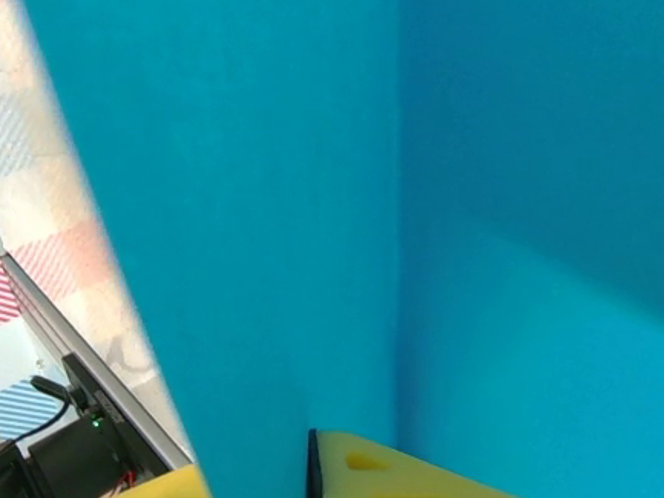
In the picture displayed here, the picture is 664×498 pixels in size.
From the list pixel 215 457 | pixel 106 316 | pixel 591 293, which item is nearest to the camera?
pixel 215 457

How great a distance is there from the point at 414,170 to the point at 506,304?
0.033 meters

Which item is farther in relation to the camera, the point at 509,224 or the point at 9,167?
the point at 9,167

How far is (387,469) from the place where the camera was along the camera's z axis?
76mm

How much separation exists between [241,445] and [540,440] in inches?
3.52

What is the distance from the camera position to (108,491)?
45.2cm

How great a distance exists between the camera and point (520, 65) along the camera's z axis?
101 mm

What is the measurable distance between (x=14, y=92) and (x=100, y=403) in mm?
252

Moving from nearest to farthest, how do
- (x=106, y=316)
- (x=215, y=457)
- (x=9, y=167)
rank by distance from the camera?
(x=215, y=457) < (x=106, y=316) < (x=9, y=167)

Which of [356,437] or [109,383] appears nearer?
[356,437]

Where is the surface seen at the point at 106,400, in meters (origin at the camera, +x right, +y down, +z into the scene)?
(-0.176, 0.119, 0.464)

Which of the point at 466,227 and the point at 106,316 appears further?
the point at 106,316

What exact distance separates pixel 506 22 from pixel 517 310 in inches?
2.15

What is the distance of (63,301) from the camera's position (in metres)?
0.465

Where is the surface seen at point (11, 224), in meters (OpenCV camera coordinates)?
(-0.284, -0.022, 0.517)

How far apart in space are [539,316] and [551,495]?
0.045 metres

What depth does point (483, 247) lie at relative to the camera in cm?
12.1

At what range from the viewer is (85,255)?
0.359 metres

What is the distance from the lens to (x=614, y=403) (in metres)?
0.115

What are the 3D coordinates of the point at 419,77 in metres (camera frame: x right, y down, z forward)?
(0.017, -0.033, 0.117)

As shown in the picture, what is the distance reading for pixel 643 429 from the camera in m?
0.113

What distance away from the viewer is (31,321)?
0.646 meters

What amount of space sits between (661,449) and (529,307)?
0.109 ft
